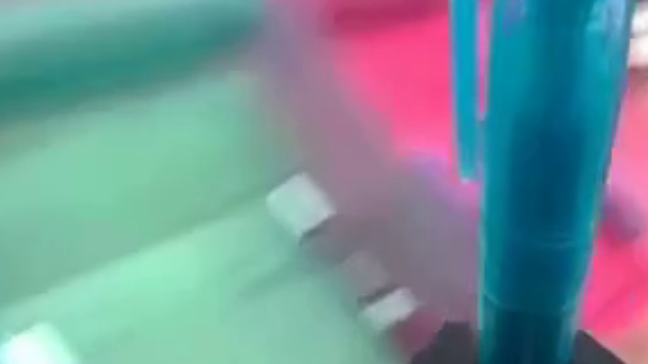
depth reading for the point at (455, 294)	33.2 cm
depth to the point at (512, 276)	7.3 cm
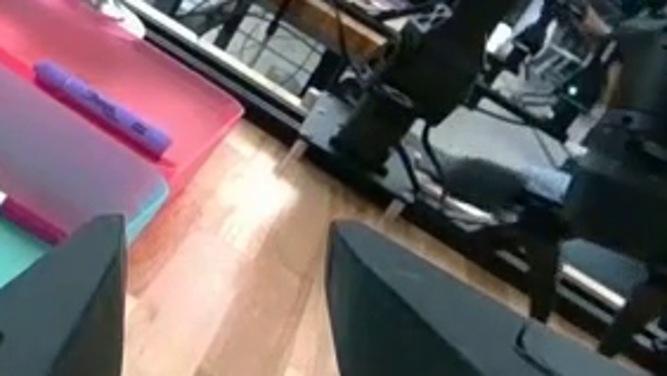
depth reading for the point at (578, 320)	79.5 cm
depth to the point at (308, 242)	59.9 cm
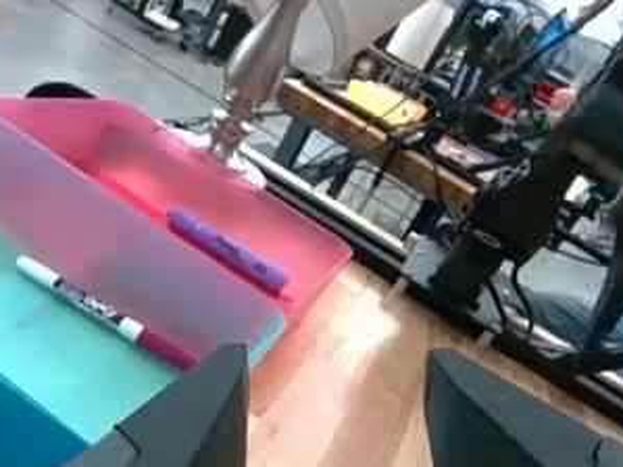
depth reading for the point at (413, 94)	243.4 cm
depth to the point at (155, 42)	515.2 cm
